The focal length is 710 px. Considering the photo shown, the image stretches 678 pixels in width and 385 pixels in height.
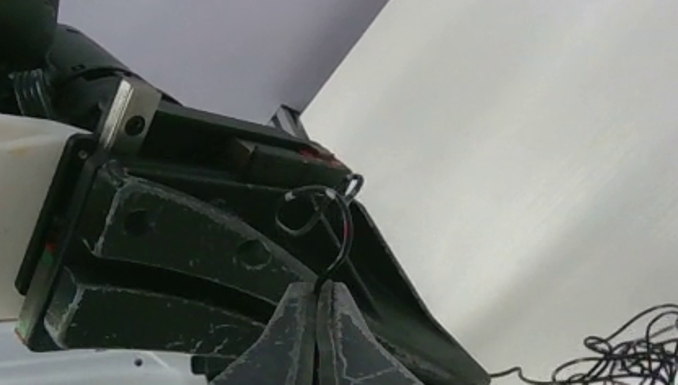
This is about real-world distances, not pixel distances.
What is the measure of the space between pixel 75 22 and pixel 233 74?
0.16 metres

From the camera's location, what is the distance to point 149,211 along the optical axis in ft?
0.58

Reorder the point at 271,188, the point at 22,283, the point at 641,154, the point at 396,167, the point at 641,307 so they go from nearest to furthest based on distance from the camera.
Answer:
the point at 22,283
the point at 271,188
the point at 641,307
the point at 641,154
the point at 396,167

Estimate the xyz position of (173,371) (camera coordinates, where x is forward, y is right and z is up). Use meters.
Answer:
(0.444, -0.106, -0.114)

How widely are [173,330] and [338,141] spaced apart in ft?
1.61

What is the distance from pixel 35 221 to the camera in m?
0.18

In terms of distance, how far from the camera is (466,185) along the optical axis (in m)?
0.54

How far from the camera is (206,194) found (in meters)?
0.20

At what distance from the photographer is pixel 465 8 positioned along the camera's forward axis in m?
0.60

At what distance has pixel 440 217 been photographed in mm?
549

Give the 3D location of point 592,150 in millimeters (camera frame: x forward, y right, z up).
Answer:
(467, 166, 27)

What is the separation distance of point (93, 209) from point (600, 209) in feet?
1.17

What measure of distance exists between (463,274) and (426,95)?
16.7 centimetres

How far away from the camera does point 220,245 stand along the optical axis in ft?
0.61

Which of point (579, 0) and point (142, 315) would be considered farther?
point (579, 0)

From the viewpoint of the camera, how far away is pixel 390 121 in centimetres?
62.5

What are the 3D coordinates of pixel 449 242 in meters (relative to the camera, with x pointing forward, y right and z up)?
(0.534, 0.083, -0.038)

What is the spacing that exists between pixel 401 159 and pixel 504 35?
0.423ft

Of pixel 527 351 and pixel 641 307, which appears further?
pixel 527 351

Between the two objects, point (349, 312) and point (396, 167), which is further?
point (396, 167)

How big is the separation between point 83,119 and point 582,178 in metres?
0.34

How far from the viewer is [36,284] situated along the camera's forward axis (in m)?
0.19

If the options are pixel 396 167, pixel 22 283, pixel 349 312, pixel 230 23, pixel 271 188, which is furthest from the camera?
pixel 230 23
